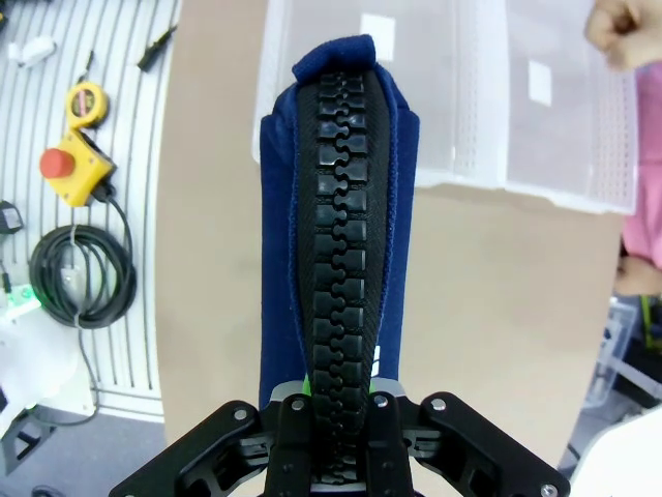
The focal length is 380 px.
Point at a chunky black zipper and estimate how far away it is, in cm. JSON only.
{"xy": [343, 111], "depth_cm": 8.7}
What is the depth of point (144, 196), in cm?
46.0
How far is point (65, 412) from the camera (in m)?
1.17
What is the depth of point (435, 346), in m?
0.41
